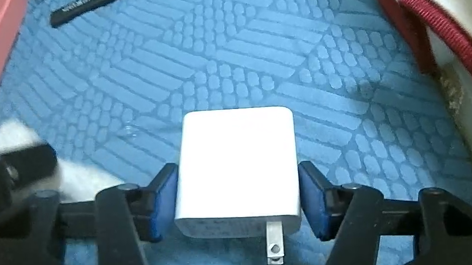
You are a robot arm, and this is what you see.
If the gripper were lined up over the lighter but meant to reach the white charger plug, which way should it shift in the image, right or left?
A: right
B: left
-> A: right
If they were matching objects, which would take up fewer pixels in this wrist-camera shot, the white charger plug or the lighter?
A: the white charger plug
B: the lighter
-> B: the lighter
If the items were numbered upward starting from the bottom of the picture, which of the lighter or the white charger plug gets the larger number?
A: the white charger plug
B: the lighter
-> B: the lighter
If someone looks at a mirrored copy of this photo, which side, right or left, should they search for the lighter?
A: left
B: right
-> B: right
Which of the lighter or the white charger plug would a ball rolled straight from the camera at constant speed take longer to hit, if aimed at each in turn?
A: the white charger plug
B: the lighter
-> B: the lighter
